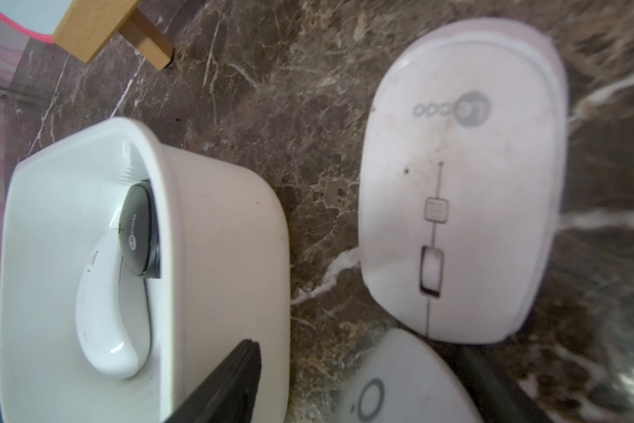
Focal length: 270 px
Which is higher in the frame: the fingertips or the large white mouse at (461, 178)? the large white mouse at (461, 178)
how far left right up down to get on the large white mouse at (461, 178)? 29mm to the right, 61mm up
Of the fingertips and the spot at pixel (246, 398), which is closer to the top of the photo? the fingertips
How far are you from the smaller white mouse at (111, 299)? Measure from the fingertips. 197mm
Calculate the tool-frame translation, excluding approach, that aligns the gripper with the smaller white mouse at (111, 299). 173mm to the left, 54mm down
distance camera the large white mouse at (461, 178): 73mm
